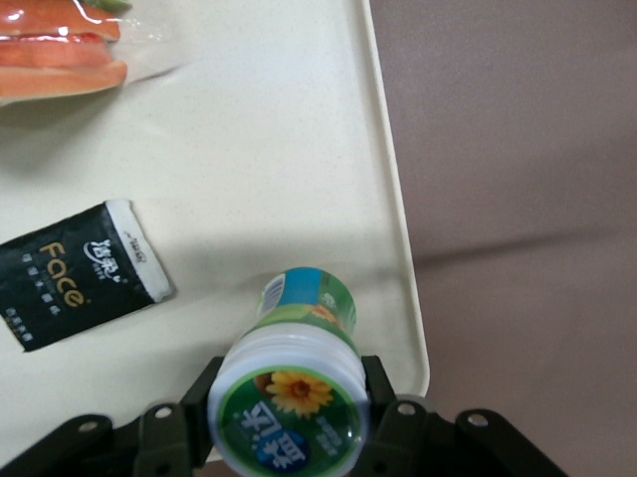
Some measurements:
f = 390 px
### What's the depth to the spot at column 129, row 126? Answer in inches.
7.6 in.

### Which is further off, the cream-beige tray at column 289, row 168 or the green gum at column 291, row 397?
The cream-beige tray.

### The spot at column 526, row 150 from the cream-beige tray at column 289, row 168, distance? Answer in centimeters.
12.3 cm.

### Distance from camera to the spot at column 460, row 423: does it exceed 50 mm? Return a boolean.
True

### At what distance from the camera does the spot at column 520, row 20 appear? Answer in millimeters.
186 mm.

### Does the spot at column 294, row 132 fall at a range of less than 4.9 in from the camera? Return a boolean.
False

